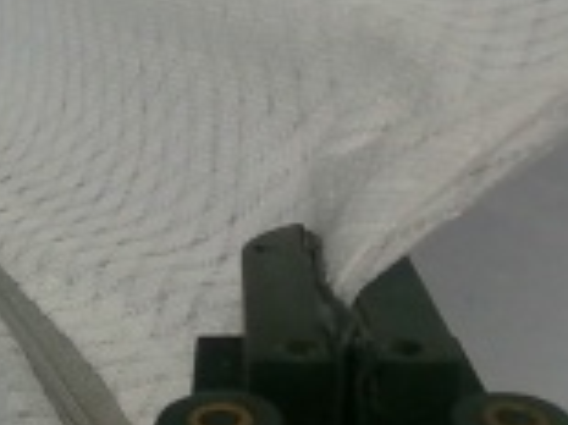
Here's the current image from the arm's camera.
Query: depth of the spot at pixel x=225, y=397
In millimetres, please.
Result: Seen from the camera, the spot at pixel x=225, y=397 lies at a depth of 73 mm.
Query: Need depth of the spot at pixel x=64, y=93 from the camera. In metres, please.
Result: The distance from the camera to the spot at pixel x=64, y=93 is 0.184 m.
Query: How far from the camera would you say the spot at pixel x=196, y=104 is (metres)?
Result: The spot at pixel x=196, y=104 is at a depth of 0.168 m.
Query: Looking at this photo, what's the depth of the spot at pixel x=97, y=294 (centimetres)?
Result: Measured from the camera, the spot at pixel x=97, y=294 is 14.3 cm away.
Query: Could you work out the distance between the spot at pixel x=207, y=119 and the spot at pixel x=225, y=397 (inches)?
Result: Measured point to point, the spot at pixel x=207, y=119 and the spot at pixel x=225, y=397 are 3.9 in apart.
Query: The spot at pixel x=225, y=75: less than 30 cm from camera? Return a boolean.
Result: true
